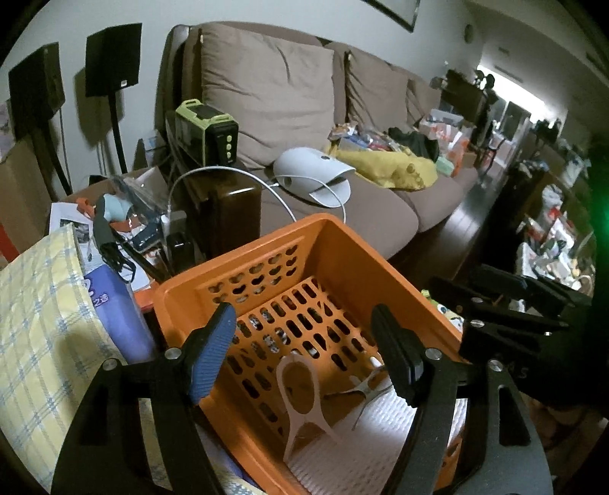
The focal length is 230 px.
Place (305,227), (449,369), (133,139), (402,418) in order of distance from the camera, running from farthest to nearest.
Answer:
(133,139), (305,227), (402,418), (449,369)

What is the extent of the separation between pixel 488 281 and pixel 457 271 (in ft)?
4.01

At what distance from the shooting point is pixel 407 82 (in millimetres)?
1072

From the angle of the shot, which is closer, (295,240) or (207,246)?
(295,240)

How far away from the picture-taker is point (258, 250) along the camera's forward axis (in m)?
0.25

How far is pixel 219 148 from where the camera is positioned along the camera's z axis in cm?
30.2

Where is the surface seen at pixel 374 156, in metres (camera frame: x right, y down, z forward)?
(0.241, -0.296, 0.721)

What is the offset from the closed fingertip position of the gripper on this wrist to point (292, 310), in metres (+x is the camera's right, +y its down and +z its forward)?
(-0.012, 0.046, 0.152)

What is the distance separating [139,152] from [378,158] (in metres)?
0.90

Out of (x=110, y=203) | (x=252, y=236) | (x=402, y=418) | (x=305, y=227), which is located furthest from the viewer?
(x=110, y=203)

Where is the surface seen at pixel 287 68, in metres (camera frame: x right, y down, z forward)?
(-0.050, -0.595, 0.625)

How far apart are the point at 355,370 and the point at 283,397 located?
0.09 m

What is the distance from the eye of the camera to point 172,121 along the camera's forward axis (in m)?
0.51

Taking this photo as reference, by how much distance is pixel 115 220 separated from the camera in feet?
1.34

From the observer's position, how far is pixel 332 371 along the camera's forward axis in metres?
0.24

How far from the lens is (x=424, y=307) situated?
21.7 centimetres

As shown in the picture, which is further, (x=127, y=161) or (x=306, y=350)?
(x=127, y=161)

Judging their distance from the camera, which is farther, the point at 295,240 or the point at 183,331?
the point at 295,240

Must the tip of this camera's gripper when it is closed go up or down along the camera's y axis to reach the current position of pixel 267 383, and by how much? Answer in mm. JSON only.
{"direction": "down", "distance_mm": 115}

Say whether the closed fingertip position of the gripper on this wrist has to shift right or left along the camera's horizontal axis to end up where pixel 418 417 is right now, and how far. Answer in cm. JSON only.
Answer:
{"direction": "right", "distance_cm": 3.2}

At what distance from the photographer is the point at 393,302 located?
24.7cm

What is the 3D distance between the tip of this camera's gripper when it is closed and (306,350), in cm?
15.1

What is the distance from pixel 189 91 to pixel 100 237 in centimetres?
52.3

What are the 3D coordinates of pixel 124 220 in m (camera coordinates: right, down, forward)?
(-0.399, -0.055, 0.413)

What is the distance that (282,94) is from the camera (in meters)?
0.64

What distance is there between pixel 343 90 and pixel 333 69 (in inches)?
4.43

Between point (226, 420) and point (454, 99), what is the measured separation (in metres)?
2.83
